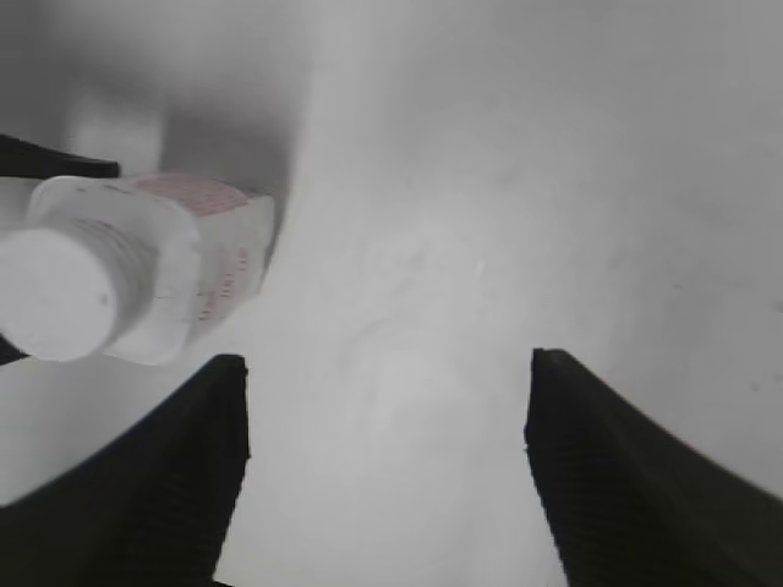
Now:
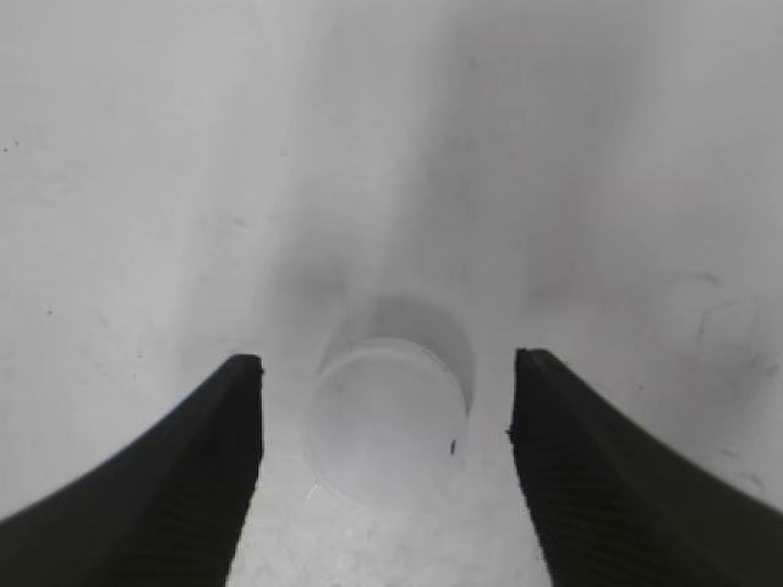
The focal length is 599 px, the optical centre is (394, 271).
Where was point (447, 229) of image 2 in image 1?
[672, 138]
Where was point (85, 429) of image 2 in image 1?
[442, 227]
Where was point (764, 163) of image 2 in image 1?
out of view
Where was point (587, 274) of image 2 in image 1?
[748, 173]
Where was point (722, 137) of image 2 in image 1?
out of view
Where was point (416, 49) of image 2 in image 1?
[677, 31]
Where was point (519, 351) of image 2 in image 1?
on the gripper
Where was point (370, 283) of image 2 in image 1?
[620, 164]
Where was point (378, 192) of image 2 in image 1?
[636, 113]
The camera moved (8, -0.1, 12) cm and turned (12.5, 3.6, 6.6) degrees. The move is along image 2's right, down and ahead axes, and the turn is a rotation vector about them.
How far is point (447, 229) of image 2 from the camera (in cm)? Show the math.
Same point in image 1: (672, 138)
Lens distortion: small
Corrected for the turn = (672, 138) rotated by (-12.5, -3.6, -6.6) degrees = (612, 245)
Disparity in x = 612 - 447 = 165 px
Pixels from centre = 612 - 394 = 218 px
Depth = (focal length * move right - pixels from centre * move ahead) / disparity = (599 * 8 - 218 * 12) / 165 = (4792 - 2616) / 165 = 2176 / 165 = 13.2 cm
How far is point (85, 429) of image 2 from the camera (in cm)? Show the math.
Same point in image 1: (442, 227)
Lens distortion: small
Corrected for the turn = (442, 227) rotated by (-12.5, -3.6, -6.6) degrees = (407, 355)
Disparity in x = 407 - 85 = 322 px
Pixels from centre = 407 - 394 = 13 px
Depth = (focal length * move right - pixels from centre * move ahead) / disparity = (599 * 8 - 13 * 12) / 322 = (4792 - 156) / 322 = 4636 / 322 = 14.4 cm
